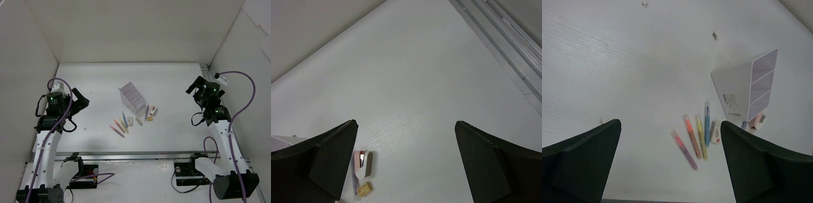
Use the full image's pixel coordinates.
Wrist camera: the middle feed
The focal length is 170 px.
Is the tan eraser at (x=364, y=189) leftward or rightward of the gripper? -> Left, judging by the image.
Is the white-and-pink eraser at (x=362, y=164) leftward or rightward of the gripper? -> Left, judging by the image.
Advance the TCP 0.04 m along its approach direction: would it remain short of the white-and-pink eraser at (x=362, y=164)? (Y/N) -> Y
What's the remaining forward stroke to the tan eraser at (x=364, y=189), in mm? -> Roughly 17 mm.
